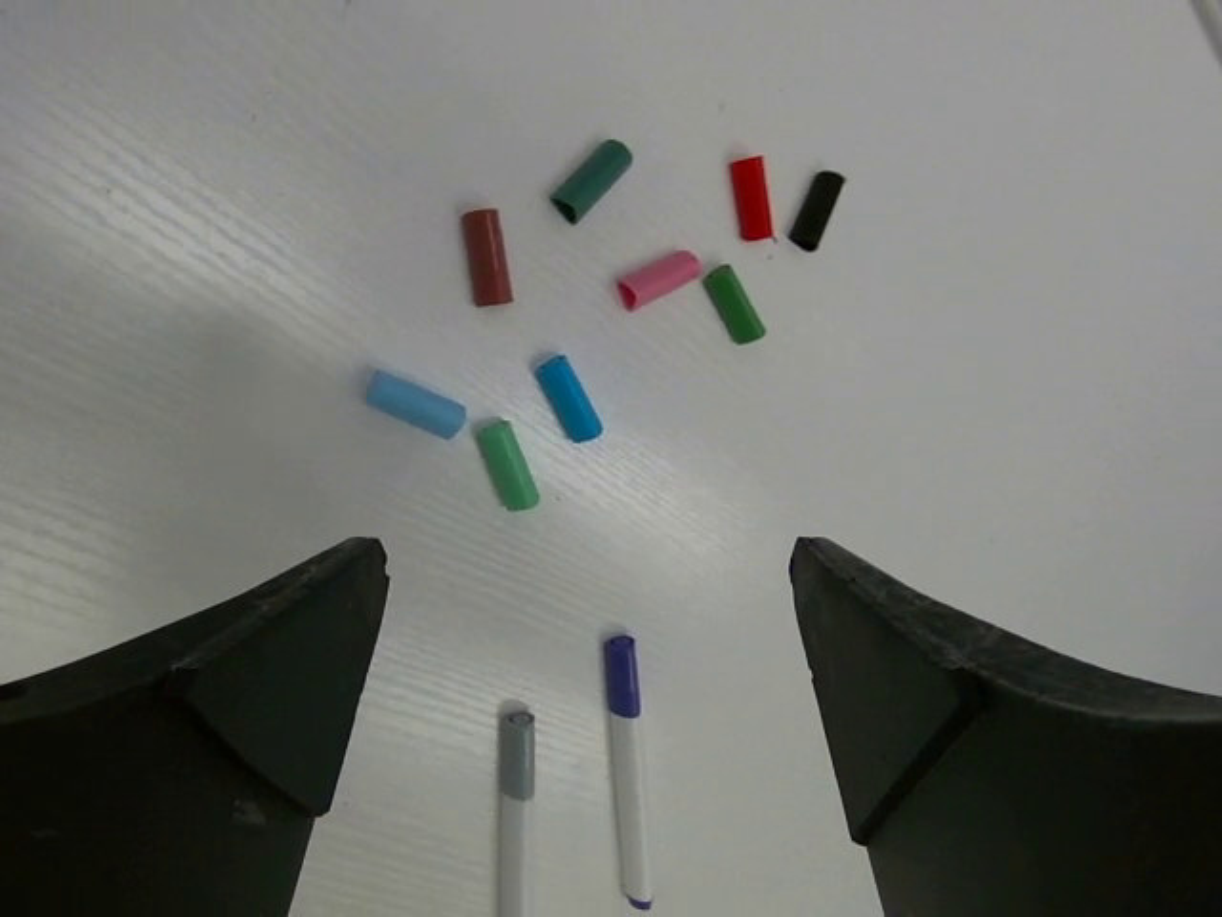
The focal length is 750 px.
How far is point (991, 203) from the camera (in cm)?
35.1
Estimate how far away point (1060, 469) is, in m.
0.409
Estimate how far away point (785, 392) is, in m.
0.313
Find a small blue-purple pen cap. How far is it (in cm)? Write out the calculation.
Pixel: (621, 648)
Opposite edges: (618, 636), (624, 716)
Size in the image = sqrt((624 - 618)^2 + (716 - 636)^2) = 80 px
Physical size ≈ 3.3 cm
Depth = focal length * physical size / size in the image = 750 * 3.3 / 80 = 30.9 cm
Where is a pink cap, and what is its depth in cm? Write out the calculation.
Pixel: (659, 277)
Opposite edges: (620, 297), (696, 260)
Size in the image = sqrt((696 - 620)^2 + (297 - 260)^2) = 85 px
Physical size ≈ 3.1 cm
Depth = focal length * physical size / size in the image = 750 * 3.1 / 85 = 27.4 cm
